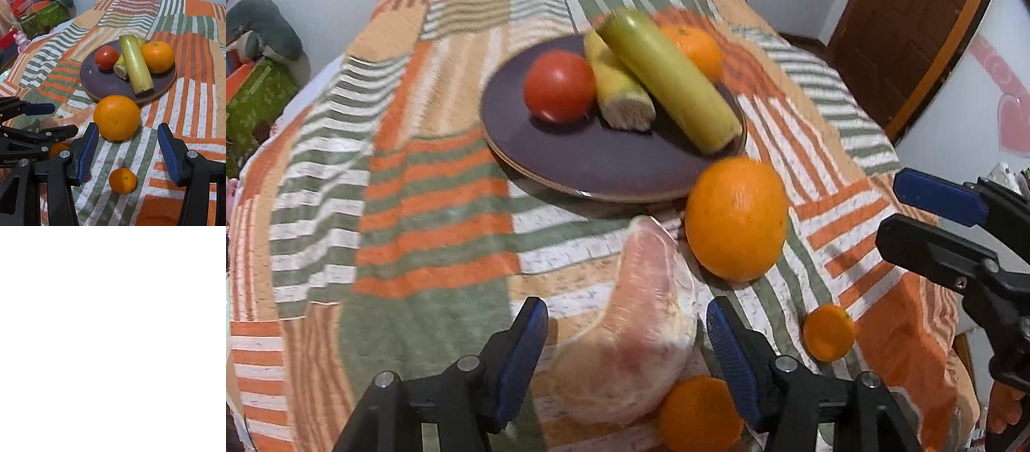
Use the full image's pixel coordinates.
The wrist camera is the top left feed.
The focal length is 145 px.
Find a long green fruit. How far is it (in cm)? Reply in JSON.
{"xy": [135, 65], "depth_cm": 22.8}
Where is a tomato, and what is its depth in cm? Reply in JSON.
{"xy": [106, 57], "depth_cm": 27.1}
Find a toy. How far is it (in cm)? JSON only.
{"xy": [21, 41], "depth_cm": 77.0}
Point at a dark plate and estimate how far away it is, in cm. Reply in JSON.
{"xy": [99, 81], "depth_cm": 27.7}
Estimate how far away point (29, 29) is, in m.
1.260
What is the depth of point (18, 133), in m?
0.114
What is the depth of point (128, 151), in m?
0.187
